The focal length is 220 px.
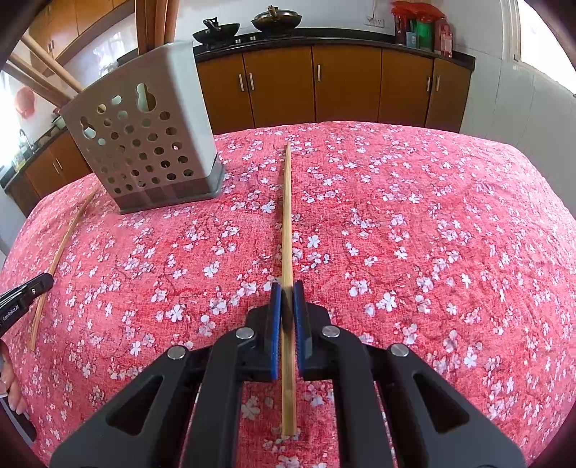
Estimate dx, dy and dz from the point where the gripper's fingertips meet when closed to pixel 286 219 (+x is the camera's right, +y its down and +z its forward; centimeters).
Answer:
(-0.2, -4.7, 3.4)

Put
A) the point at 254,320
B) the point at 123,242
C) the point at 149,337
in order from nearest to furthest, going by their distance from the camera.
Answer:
the point at 254,320
the point at 149,337
the point at 123,242

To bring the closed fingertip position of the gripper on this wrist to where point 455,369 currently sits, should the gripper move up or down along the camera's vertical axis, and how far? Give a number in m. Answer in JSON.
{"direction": "down", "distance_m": 0.042}

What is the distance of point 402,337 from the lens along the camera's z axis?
104mm

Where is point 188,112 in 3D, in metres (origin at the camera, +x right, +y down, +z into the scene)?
(-0.075, -0.092, 0.137)

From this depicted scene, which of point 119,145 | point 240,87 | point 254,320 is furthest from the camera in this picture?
point 240,87

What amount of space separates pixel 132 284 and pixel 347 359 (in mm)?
160

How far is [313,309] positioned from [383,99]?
4.876 ft

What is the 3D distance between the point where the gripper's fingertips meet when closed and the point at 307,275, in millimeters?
18

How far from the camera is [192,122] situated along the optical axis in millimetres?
146

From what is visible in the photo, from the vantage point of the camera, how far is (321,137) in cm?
26.0

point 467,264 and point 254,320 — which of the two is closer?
point 254,320

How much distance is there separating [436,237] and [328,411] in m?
0.14

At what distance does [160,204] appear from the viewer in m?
0.20

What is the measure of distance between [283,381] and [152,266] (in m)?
0.13

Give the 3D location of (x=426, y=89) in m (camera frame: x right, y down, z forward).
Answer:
(0.920, -0.955, 1.020)

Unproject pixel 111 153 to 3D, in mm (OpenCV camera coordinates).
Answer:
(-161, -73, 145)

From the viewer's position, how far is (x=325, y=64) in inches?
38.38

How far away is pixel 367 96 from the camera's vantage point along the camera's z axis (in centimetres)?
112.2

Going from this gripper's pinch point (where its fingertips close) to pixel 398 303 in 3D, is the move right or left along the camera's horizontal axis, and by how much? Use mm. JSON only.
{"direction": "right", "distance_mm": 66}

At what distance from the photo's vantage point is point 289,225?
160 mm

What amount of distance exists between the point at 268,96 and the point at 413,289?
1.33 meters

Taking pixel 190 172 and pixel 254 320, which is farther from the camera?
pixel 190 172

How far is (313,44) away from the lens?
0.88 meters

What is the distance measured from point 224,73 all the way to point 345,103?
2.440ft

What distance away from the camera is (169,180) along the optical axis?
18.0 cm

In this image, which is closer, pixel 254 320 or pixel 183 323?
pixel 254 320
